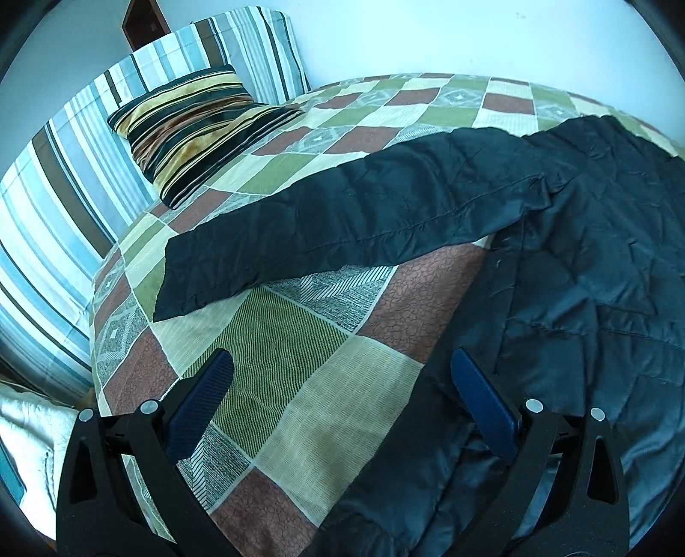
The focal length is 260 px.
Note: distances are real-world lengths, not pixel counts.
* **the spot at pixel column 211, row 443 ↔ the spot at pixel column 397, row 336 distance:** 0.145 m
* **3D distance between the spot at pixel column 511, row 283 and the spot at pixel column 198, row 94:** 0.733 m
* **the spot at pixel column 511, row 283 distance from lens:** 0.126 m
* **less depth (the spot at pixel column 397, row 336 vs the spot at pixel column 211, row 303):** the spot at pixel column 397, row 336
* **deeper object, the spot at pixel column 198, row 94 vs the spot at pixel column 522, row 388:** the spot at pixel column 198, row 94
